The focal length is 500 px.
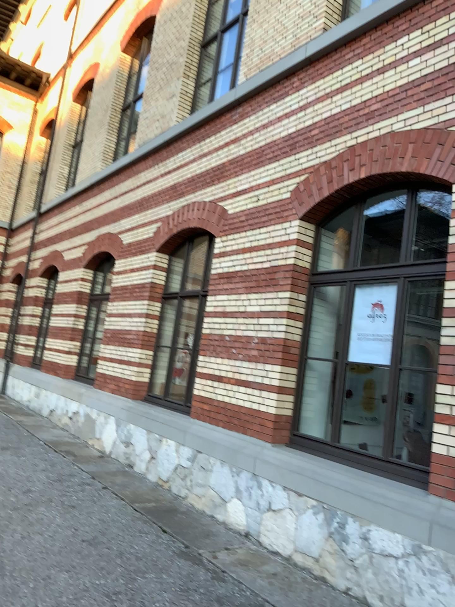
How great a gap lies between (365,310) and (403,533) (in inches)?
76.3

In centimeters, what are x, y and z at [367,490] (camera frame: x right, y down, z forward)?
(108, 149, 387)

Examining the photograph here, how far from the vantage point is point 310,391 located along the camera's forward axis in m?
4.96

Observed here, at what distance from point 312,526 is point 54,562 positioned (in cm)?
204

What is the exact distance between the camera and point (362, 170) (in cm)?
467

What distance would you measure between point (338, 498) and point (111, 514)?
2.22 meters

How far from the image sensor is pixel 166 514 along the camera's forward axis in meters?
4.98

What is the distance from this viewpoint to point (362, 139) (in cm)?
473

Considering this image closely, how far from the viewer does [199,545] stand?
4.32 metres

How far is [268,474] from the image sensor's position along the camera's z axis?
4746mm

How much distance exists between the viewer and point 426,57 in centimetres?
427

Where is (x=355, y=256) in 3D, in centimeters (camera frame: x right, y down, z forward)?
(127, -40, 493)

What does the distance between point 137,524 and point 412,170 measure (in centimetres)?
402

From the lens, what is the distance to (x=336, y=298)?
489 cm

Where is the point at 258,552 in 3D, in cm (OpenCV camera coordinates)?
(27, 218, 429)

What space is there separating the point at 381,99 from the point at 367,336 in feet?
7.18

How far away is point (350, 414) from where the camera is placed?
15.4ft
